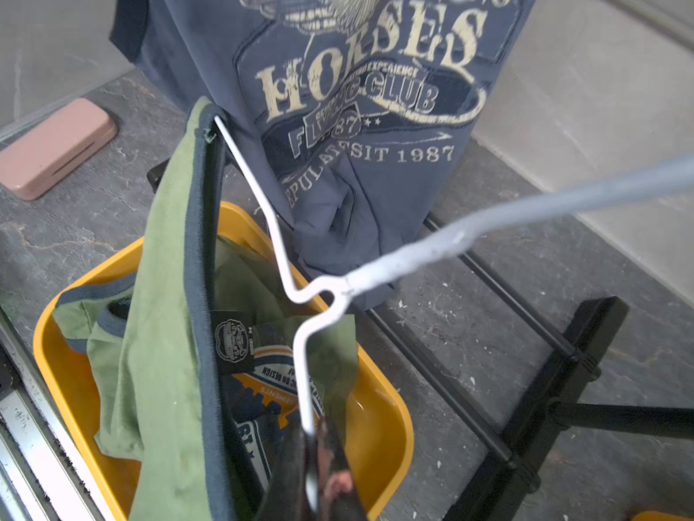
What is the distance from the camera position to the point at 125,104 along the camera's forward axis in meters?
0.46

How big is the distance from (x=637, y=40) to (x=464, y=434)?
0.49 m

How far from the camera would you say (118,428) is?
21.3 centimetres

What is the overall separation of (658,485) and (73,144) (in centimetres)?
87.9

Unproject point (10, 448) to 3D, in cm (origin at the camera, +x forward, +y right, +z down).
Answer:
(28.0, -35.9, 18.7)

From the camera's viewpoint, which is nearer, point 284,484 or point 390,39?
point 284,484

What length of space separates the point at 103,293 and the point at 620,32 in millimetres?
664

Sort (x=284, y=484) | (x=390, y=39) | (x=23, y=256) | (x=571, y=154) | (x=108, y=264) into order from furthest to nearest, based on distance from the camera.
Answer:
(x=571, y=154) → (x=23, y=256) → (x=108, y=264) → (x=390, y=39) → (x=284, y=484)

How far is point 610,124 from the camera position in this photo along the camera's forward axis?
46.2cm

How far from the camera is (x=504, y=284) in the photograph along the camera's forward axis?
0.47 meters

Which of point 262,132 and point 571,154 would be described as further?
point 571,154

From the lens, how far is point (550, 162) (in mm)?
541

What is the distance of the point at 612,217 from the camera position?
1.740 ft

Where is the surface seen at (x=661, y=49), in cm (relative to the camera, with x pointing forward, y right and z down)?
(39.3, 36.8, -23.2)

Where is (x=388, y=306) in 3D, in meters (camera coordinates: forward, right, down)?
(0.416, 0.054, 0.059)

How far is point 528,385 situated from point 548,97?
397mm

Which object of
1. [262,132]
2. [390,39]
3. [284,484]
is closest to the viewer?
[284,484]

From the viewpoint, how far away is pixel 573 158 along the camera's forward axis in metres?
0.52

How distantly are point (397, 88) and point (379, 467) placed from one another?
13.87 inches

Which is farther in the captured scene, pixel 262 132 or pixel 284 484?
pixel 262 132

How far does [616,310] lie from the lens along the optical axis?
0.44 meters

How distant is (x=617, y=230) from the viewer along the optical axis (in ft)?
1.76

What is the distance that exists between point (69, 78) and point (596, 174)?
906 mm
